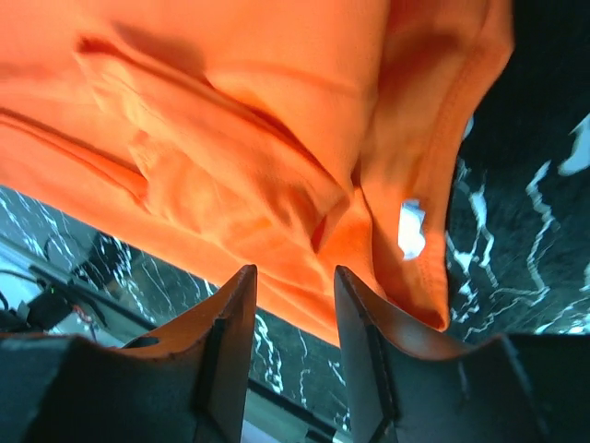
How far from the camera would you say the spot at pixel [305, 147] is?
15.7 cm

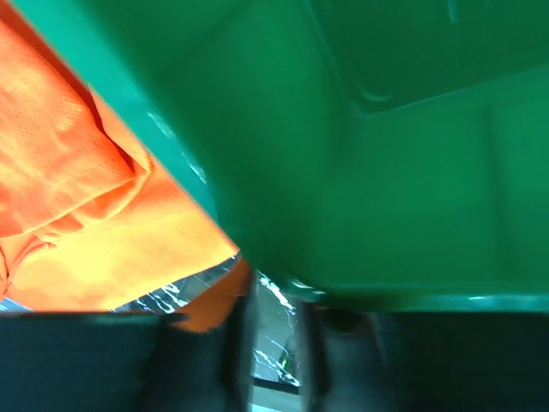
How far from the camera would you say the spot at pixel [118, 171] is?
13.3 cm

